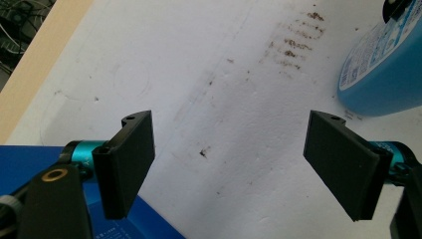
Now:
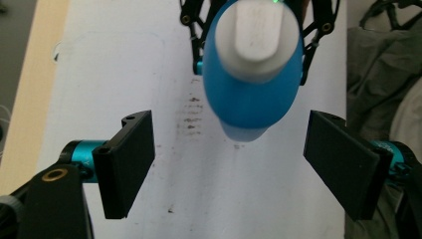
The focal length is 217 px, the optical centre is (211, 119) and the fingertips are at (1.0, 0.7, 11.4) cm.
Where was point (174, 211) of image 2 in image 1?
[208, 157]
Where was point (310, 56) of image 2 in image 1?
out of view
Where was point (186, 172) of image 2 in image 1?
[250, 114]
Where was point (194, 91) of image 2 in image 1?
[321, 3]
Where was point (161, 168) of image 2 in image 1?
[219, 94]
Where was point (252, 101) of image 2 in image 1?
out of view
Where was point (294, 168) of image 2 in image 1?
out of view
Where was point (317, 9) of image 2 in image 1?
out of view
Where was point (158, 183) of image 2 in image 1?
[205, 110]
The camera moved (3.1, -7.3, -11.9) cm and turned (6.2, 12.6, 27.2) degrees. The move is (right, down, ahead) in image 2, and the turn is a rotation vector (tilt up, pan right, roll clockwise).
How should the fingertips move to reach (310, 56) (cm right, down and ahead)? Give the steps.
Same point in image 1: out of view, so can't triangulate
Estimated depth ~ 17.8 cm
Right of the camera = (x - centre x) * depth / focal length = (310 - 211) * 17.8 / 217 = 8.1 cm
Down from the camera = (y - centre y) * depth / focal length = (56 - 119) * 17.8 / 217 = -5.2 cm
Offset = (right, down, depth) - fingertips = (8.1, -5.2, 17.8) - (1.0, 0.7, 11.4) = (7.1, -5.9, 6.4) cm
If I closed now, would that point be between the fingertips? no
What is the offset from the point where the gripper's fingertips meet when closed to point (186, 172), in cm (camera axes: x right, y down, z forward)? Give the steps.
Same point in image 1: (250, 114)
Lens distortion: small
Without the rotation = (250, 114) rotated by (-6.2, -12.6, -27.2) degrees = (203, 131)
Disparity in y = 131 - 172 = -41 px
Pixels from centre = 131 - 119 = 12 px
Depth = (focal length * move down - pixels from centre * move ahead) / disparity = (217 * (-7.3) - 12 * (-11.9)) / (-41) = (-1584.1 - (-142.8)) / (-41) = -1441.3 / (-41) = 35.2 cm
Right of the camera = (x - centre x) * depth / focal length = (186 - 211) * 35.2 / 217 = -4.1 cm
Down from the camera = (y - centre y) * depth / focal length = (172 - 119) * 35.2 / 217 = 8.6 cm
Offset = (right, down, depth) - fingertips = (-4.1, 8.6, 35.2) - (1.0, 0.7, 11.4) = (-5.1, 7.9, 23.8) cm
If I closed now, would that point be between the fingertips? no
